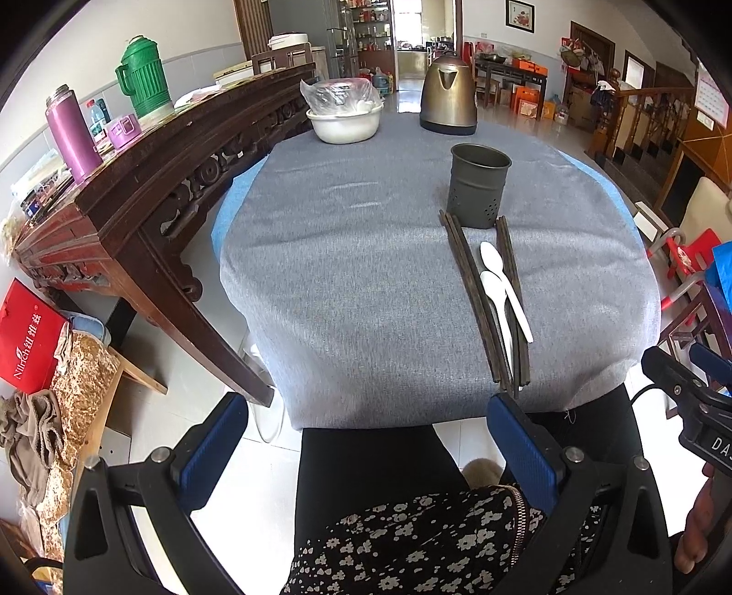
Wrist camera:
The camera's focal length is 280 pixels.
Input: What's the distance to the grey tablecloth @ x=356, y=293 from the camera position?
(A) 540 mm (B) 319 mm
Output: (B)
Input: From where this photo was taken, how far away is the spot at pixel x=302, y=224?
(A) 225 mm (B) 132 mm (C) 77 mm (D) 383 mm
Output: (D)
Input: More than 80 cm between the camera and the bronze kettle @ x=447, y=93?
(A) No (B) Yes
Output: (A)
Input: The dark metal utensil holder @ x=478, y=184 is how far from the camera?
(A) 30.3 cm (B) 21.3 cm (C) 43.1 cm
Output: (A)
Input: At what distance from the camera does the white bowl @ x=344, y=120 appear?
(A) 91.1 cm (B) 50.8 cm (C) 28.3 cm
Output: (B)
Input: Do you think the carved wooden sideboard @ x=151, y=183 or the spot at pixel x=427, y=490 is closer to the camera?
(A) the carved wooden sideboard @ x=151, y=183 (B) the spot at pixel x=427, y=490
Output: (B)
